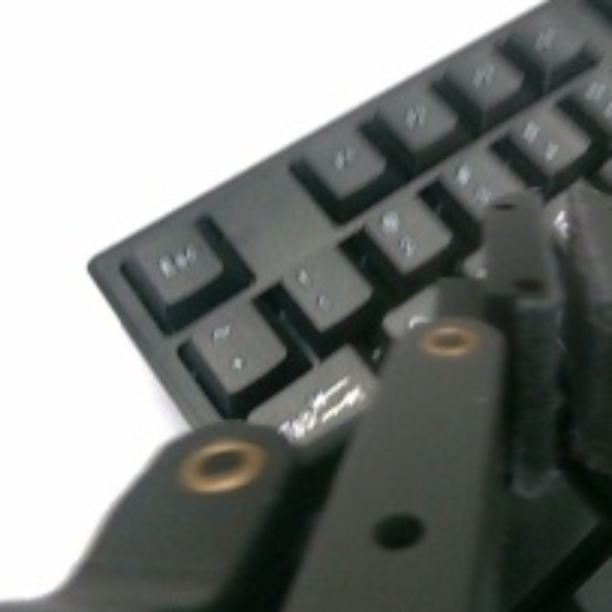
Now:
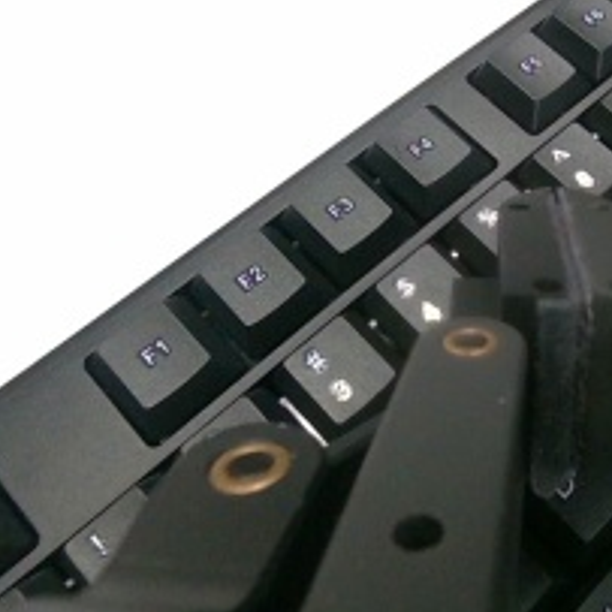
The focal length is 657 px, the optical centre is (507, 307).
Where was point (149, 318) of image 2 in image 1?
[340, 137]
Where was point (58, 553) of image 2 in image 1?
[271, 288]
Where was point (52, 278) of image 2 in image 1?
[243, 128]
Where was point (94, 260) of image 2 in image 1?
[275, 119]
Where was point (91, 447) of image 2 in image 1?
[295, 222]
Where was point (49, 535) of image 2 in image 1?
[266, 275]
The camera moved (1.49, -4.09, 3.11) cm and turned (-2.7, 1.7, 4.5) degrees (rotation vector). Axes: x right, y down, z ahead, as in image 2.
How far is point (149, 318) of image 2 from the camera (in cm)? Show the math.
Match in image 1: (340, 137)
Lens distortion: small
With the camera's turn undone = (340, 137) rotated by (2.7, -1.7, -4.5) degrees = (302, 117)
Shift in y = 117 - 318 = -201 px
Pixels from centre = 117 - 307 = -190 px
Depth = (focal length * move down - pixels from centre * move ahead) / shift = (657 * (-4.09) - (-190) * 3.11) / (-201) = (-2687.13 - (-590.9)) / (-201) = -2096.23 / (-201) = 10.4 cm
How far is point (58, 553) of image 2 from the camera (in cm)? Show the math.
Match in image 1: (271, 288)
Lens distortion: small
With the camera's turn undone = (271, 288) rotated by (2.7, -1.7, -4.5) degrees = (246, 276)
Shift in y = 276 - 553 = -277 px
Pixels from centre = 276 - 307 = -31 px
Depth = (focal length * move down - pixels from centre * move ahead) / shift = (657 * (-4.09) - (-31) * 3.11) / (-277) = (-2687.13 - (-96.41)) / (-277) = -2590.72 / (-277) = 9.4 cm
